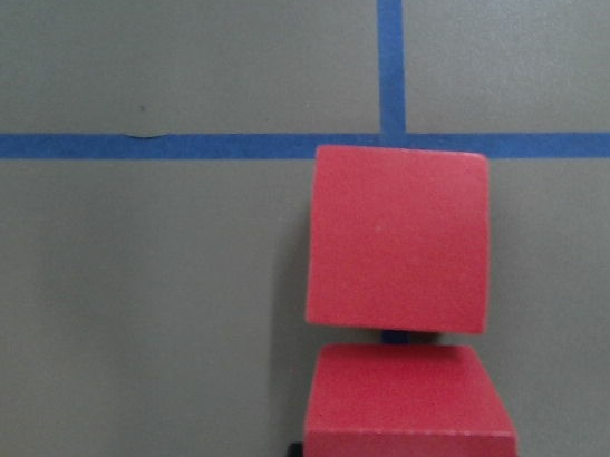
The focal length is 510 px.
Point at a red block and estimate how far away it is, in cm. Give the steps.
Location: (385, 402)
Edges: (309, 401), (501, 401)
Size in pixels = 501 − 309 = 192 px
Physical size ≈ 5.0 cm
Depth = focal length × physical size / size in pixels = 510 × 5.0 / 192 = 13.3 cm
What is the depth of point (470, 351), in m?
0.162
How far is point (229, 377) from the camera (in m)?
0.190
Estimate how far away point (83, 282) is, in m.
0.195
